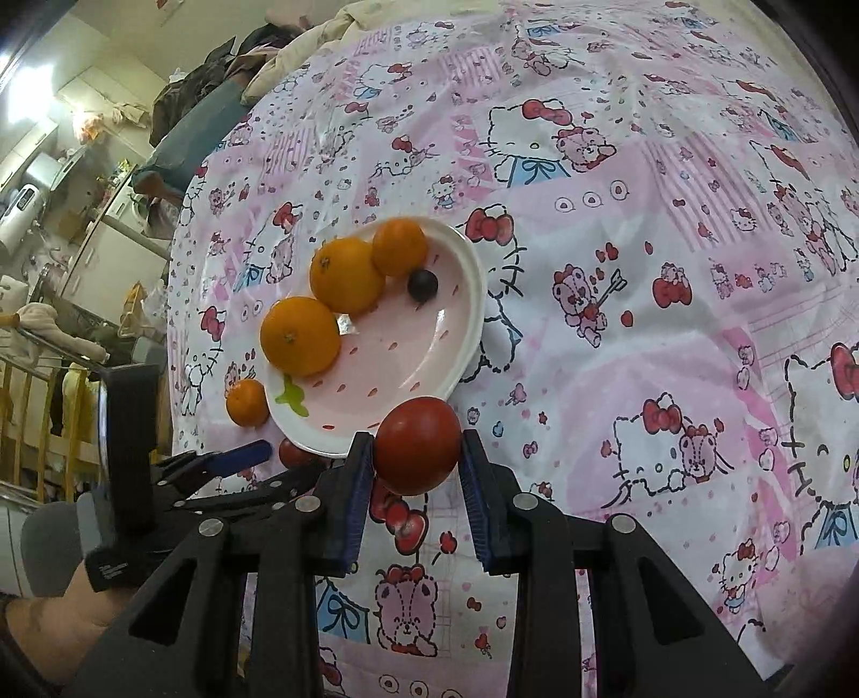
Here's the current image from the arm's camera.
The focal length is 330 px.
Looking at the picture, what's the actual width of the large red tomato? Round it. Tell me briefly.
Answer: Around 1 inch across.
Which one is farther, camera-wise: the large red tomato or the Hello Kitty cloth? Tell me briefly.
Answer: The Hello Kitty cloth is the more distant one.
